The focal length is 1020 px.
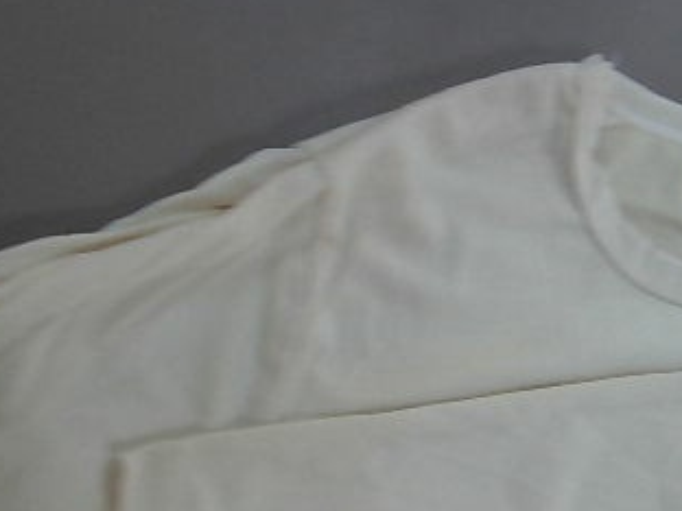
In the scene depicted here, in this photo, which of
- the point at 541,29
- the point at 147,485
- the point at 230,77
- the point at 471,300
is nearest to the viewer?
the point at 147,485

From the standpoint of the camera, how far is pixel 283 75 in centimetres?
34.0

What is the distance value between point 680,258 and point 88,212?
0.239 meters

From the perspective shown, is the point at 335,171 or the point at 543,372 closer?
the point at 335,171

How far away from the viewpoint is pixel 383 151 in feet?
1.160

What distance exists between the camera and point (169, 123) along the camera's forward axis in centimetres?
32.2

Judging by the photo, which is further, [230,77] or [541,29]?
[541,29]

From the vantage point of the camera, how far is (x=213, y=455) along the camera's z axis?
317mm

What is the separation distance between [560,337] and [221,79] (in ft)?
0.519

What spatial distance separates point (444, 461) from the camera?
1.152 ft

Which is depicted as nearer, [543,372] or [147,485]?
[147,485]

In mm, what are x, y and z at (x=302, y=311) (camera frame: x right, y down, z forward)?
(-12, 18, 334)

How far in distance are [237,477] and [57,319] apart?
0.242ft

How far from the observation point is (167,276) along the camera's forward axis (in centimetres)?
31.5

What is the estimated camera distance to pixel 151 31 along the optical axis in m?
0.322

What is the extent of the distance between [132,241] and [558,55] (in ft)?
0.607

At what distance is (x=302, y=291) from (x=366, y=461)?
0.061 meters

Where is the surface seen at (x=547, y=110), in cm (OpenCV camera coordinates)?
(7.9, -5.6, 38.7)

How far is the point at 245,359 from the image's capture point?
32.4cm

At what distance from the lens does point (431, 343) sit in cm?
35.5

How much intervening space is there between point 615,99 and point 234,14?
16.2 cm

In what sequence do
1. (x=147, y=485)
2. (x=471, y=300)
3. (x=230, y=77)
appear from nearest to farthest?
(x=147, y=485) < (x=230, y=77) < (x=471, y=300)

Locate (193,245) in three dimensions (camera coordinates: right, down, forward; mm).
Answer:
(-46, -3, 318)
